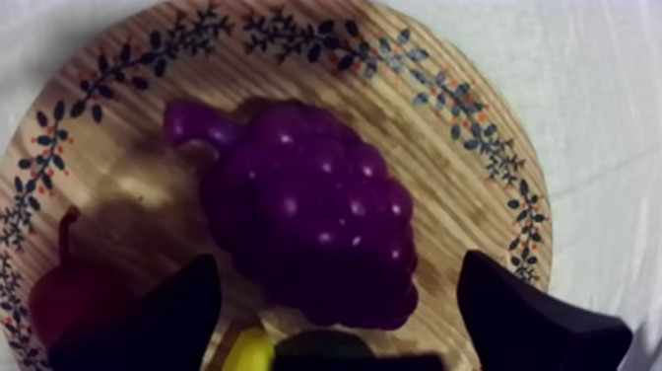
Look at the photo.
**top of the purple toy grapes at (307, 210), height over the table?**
5.3cm.

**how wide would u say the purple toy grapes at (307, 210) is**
7.5cm.

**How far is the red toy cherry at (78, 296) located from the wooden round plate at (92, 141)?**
6.8cm.

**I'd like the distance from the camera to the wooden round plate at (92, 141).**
14.5cm.

